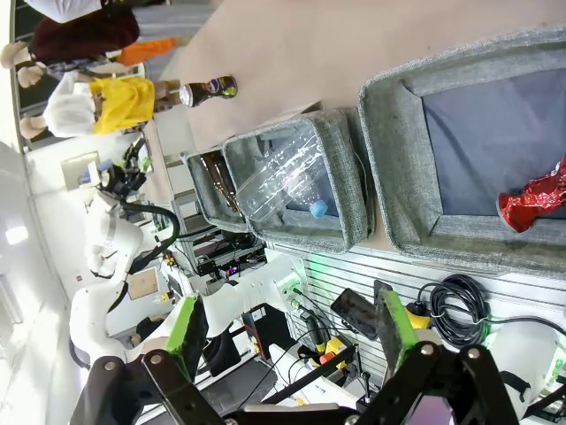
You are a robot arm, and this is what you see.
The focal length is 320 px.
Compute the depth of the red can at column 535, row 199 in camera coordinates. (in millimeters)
about 249 mm
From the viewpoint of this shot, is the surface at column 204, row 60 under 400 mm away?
no
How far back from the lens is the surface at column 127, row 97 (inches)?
about 82.0 in
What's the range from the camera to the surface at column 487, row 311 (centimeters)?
about 51.2 cm
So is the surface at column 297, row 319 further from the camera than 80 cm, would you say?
yes
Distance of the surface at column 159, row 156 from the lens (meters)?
about 2.175 m
